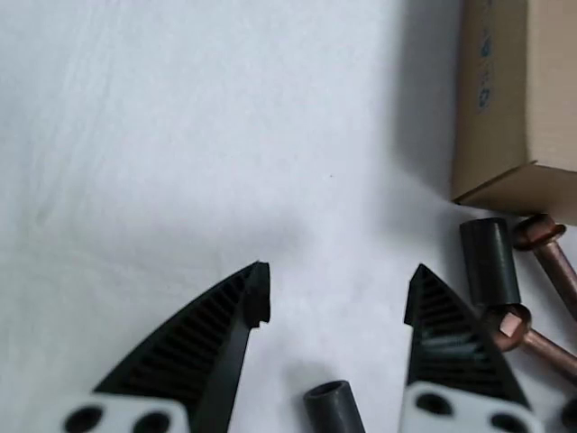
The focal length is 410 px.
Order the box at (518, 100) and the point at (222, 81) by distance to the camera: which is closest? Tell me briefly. Should be the box at (518, 100).
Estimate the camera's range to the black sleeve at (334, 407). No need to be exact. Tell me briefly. It's about 6 inches away.
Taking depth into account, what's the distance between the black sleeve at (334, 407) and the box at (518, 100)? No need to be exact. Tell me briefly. Best guess: 5 inches.
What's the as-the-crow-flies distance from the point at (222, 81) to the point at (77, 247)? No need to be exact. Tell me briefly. Just about 3 inches.
